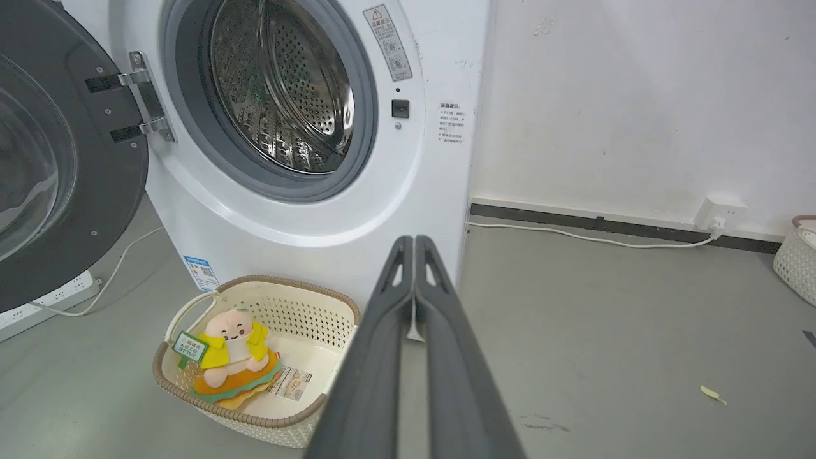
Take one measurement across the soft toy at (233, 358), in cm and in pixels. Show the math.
True size ≈ 12.6 cm
Endpoints: (204, 355), (279, 363)
Size in pixels = √((279 - 204)² + (363 - 355)²) = 75 px
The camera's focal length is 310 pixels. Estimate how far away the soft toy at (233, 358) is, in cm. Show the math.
Depth = focal length × true size / size in pixels = 310 × 12.6 / 75 = 52.1 cm
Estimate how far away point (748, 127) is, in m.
0.713
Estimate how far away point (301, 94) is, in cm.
79.0
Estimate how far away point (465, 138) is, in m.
0.373
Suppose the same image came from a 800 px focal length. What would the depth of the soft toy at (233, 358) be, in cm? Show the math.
Depth = focal length × true size / size in pixels = 800 × 12.6 / 75 = 134.4 cm
